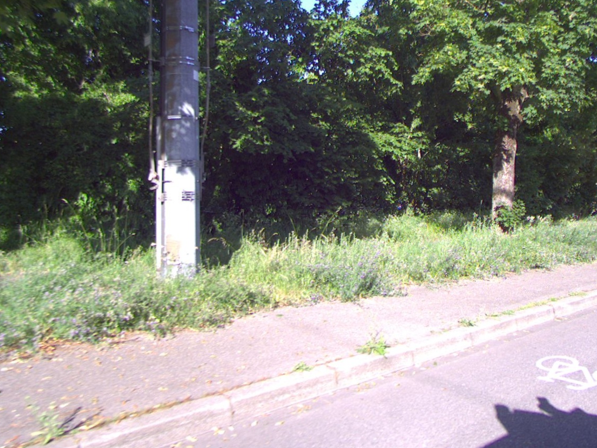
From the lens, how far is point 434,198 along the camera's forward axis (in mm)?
17412

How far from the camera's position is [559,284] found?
8.14 metres

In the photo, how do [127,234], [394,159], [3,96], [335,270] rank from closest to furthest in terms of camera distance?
1. [335,270]
2. [127,234]
3. [3,96]
4. [394,159]

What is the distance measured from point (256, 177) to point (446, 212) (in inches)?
250

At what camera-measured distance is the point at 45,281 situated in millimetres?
5364

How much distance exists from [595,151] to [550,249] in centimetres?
1857

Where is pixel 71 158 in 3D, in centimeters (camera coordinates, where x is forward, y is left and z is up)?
(1128, 494, 137)

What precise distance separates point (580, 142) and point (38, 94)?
21.8 meters

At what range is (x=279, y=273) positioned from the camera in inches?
277

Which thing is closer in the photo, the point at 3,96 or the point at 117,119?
the point at 117,119

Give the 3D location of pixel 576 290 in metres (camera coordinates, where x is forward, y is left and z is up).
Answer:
(7.75, -4.05, -0.92)

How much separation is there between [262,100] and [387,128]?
602 cm

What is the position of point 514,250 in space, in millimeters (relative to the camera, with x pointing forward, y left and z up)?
(9849, -4019, -471)

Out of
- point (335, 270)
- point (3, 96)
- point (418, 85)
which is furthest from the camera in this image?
point (418, 85)

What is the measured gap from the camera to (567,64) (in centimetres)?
1146

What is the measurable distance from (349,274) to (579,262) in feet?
19.2

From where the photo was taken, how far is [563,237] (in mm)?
11834

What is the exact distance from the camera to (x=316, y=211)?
14.7 metres

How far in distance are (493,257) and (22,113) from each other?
33.8 ft

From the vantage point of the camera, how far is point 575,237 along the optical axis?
42.0ft

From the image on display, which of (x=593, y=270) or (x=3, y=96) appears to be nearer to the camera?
(x=593, y=270)

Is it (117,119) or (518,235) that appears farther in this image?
(518,235)

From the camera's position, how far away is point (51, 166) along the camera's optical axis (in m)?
11.3
